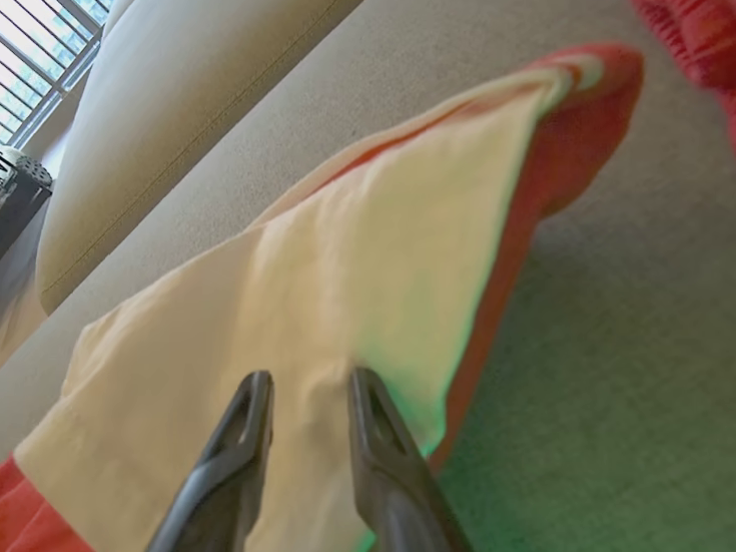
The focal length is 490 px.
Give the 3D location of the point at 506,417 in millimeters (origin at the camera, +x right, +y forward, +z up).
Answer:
(32, 117, -33)

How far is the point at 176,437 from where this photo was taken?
10.6 centimetres

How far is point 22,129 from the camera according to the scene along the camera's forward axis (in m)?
3.54

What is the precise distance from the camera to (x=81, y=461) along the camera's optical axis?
0.10 m

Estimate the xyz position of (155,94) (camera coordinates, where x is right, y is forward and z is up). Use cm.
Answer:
(-25.8, 60.4, 22.0)

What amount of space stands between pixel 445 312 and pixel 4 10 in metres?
4.25

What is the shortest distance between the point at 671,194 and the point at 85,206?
599 mm

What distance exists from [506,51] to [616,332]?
0.392 feet

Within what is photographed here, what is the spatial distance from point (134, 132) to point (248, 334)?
0.54 metres

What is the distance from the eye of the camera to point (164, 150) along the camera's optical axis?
20.73 inches

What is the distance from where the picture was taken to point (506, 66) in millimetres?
187

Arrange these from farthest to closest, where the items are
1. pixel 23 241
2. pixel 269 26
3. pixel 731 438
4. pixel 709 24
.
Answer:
pixel 23 241, pixel 269 26, pixel 709 24, pixel 731 438

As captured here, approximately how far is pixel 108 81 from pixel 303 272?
95.9cm

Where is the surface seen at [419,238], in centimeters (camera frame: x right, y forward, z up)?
(1.0, 10.2, 0.7)

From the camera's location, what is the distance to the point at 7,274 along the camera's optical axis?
2.21m

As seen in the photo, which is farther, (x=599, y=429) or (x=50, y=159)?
(x=50, y=159)

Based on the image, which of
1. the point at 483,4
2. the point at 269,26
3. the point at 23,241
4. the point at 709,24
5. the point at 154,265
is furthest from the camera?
the point at 23,241

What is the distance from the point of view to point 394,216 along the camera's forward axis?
0.344 feet

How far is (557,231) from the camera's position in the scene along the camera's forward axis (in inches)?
5.40

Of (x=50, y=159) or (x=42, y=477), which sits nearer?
(x=42, y=477)

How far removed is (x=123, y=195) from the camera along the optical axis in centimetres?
53.8

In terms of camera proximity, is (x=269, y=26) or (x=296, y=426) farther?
(x=269, y=26)

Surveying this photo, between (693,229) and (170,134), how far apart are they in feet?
1.69
